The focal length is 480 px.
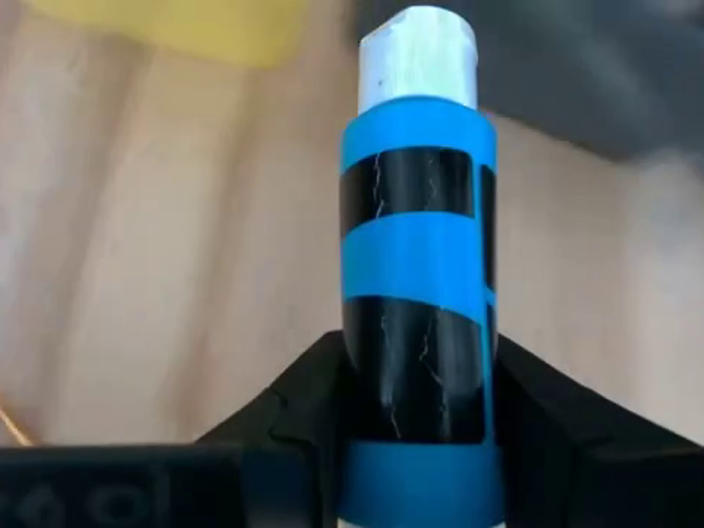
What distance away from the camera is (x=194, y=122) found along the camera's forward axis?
0.606 ft

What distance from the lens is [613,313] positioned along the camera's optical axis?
0.211 m

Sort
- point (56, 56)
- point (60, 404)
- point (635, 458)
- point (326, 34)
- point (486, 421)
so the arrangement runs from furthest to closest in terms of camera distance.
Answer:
point (326, 34)
point (56, 56)
point (60, 404)
point (486, 421)
point (635, 458)

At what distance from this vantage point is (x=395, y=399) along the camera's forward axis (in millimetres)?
73

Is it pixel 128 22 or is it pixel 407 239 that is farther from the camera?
pixel 128 22

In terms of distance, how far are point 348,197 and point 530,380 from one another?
0.145ft

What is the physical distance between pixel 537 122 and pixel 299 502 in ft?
0.706

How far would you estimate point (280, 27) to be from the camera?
20.2cm

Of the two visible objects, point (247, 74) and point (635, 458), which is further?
point (247, 74)

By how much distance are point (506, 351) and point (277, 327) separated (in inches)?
3.91

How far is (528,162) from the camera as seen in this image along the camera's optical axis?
219mm

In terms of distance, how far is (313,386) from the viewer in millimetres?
76

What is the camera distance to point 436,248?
77 mm

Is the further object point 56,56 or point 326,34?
point 326,34

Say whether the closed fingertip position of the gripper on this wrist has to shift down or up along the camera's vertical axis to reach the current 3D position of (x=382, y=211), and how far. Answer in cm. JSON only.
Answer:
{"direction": "up", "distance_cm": 2.8}

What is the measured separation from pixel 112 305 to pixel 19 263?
0.106ft

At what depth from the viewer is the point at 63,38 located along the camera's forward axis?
180mm

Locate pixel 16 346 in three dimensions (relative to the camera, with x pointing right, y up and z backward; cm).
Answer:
(-10.7, -2.6, -15.3)

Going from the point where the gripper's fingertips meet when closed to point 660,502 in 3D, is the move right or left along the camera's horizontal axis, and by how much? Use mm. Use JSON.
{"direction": "right", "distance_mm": 18}

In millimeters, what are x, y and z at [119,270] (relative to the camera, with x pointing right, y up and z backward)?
(-80, -2, -165)

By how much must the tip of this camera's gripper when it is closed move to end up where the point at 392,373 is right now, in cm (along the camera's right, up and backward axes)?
(-0.6, 0.2, 3.4)

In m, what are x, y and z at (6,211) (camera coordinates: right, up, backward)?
(-0.116, 0.017, -0.161)

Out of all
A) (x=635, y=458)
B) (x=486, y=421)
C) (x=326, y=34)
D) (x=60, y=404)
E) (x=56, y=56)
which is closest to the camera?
(x=635, y=458)

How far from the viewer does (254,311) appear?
172 mm

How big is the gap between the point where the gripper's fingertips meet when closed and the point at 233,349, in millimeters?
81

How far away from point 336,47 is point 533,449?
0.610 ft

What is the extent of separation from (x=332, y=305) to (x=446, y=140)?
0.106 metres
